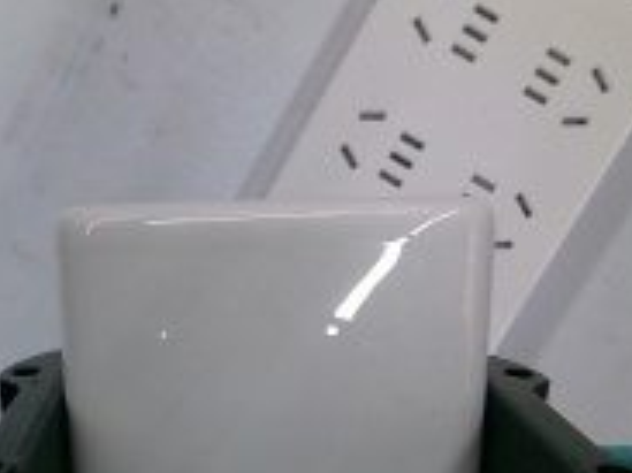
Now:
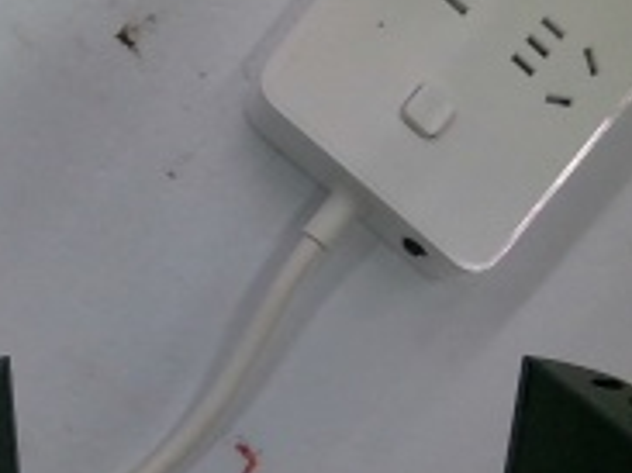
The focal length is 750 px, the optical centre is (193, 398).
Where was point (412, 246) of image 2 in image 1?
hidden
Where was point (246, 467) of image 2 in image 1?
out of view
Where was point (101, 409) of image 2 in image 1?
out of view
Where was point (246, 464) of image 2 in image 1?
out of view
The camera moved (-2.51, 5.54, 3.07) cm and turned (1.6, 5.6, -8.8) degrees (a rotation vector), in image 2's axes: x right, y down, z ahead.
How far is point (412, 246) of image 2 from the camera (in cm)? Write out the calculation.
In image 1: hidden, so can't triangulate
Depth ≈ 22.3 cm
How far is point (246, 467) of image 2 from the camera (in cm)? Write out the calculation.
In image 1: out of view, so can't triangulate
Depth ≈ 24.0 cm
